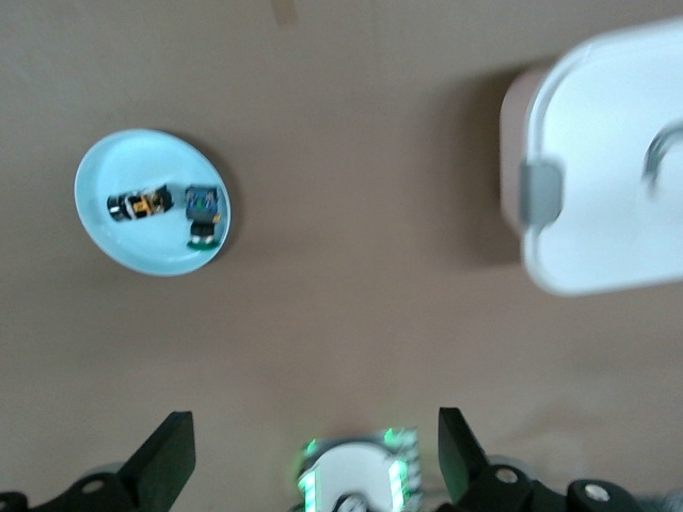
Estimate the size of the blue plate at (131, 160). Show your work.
True span ≈ 18.6 cm
Edges: (94, 145), (209, 259)
Span in pixels = √((209 - 94)² + (259 - 145)²) = 162 px
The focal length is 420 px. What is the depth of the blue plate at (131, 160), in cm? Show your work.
Depth = focal length × true span / span in pixels = 420 × 18.6 / 162 = 48.2 cm
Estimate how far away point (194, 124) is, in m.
0.48
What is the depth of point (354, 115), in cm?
48.7
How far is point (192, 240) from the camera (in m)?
0.52
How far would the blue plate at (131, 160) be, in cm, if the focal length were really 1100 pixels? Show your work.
Depth = focal length × true span / span in pixels = 1100 × 18.6 / 162 = 126.3 cm
